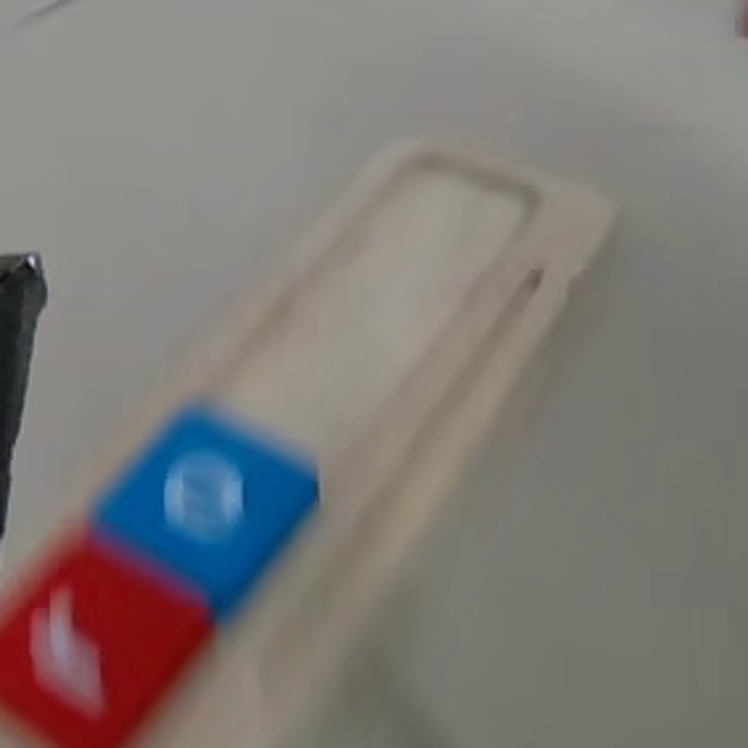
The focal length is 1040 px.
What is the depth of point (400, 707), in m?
0.162
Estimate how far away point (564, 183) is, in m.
0.258
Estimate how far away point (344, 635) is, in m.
0.172
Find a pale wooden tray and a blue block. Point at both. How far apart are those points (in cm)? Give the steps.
Pale wooden tray: at (379, 352), depth ≈ 21.8 cm
Blue block: at (215, 498), depth ≈ 18.1 cm
Difference in the image plane ≈ 3.7 cm
Depth difference = 21.8 - 18.1 = 3.7 cm
Straight-line distance = √(difference in the image plane² + depth difference²) = √(3.7² + 3.7²) = 5.2 cm
